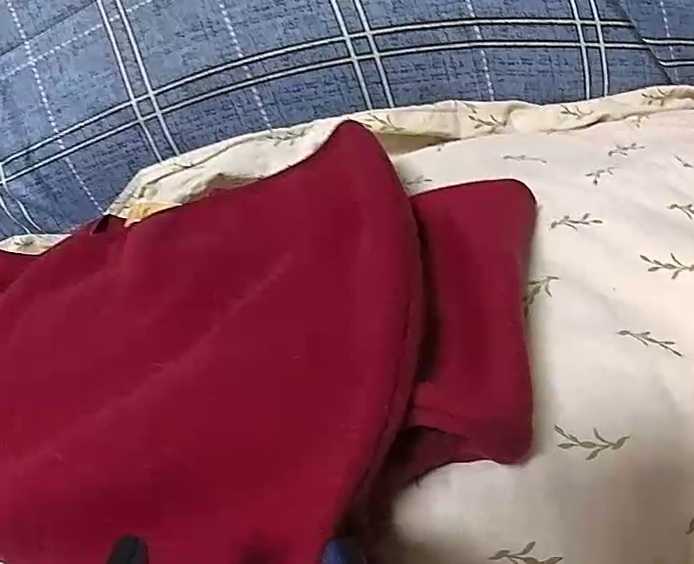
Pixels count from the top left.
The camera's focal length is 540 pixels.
(1) Find out if the spot at (x=604, y=222) is farther than 7 inches from the camera
Answer in JSON.
Solution: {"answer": true}
(2) Any idea how far the spot at (x=604, y=222) is from the spot at (x=71, y=559)? (in inches) Answer in JSON.
Solution: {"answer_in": 10.7}
(3) In terms of depth, which comes first from the camera: the spot at (x=415, y=279) or the spot at (x=565, y=104)? Answer in JSON.
Solution: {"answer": "spot at (x=415, y=279)"}
(4) At what distance from the camera does the spot at (x=71, y=559) appear? (in inches) Answer in JSON.
Solution: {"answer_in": 6.3}
